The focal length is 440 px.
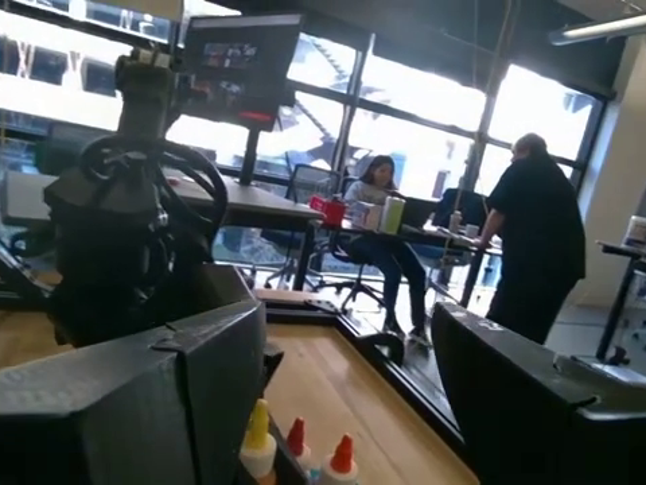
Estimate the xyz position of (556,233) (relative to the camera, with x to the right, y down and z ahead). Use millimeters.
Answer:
(1284, -49, 2421)

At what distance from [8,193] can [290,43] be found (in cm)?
79.4

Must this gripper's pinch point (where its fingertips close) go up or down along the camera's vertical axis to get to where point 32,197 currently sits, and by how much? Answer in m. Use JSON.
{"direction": "up", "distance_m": 0.128}

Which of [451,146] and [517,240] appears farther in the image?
[451,146]

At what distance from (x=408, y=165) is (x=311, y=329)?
3438 mm

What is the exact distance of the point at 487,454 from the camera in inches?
3.19

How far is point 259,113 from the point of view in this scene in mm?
1184

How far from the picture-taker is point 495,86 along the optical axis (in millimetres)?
4013

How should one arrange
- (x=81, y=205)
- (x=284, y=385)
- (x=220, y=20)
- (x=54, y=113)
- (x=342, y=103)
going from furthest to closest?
(x=342, y=103), (x=54, y=113), (x=220, y=20), (x=284, y=385), (x=81, y=205)

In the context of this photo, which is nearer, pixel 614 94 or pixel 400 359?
pixel 400 359

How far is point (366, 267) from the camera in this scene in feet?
11.676

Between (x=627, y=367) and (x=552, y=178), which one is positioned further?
(x=627, y=367)

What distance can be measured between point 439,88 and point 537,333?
7.834 feet

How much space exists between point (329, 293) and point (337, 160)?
115.0 cm

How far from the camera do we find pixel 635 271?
3118 millimetres

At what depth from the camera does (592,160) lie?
15.244 ft

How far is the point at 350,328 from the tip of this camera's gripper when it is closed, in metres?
0.715

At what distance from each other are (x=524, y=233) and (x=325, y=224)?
3.717 ft

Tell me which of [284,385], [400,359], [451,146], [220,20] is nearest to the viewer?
[284,385]

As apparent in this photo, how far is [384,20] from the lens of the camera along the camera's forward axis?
3558 mm

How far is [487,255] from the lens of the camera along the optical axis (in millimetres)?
3220

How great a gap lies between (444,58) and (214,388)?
420.4 cm

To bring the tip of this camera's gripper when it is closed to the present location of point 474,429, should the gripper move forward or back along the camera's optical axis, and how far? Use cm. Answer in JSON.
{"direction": "back", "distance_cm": 2.3}

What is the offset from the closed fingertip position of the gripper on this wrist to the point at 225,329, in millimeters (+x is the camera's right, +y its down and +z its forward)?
(-27, -2, -27)

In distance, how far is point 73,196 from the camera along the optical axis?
0.811ft

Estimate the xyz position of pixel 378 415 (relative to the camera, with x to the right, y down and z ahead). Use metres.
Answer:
(0.072, 0.225, 0.570)

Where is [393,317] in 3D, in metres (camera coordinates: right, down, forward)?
(0.505, 0.535, 3.151)
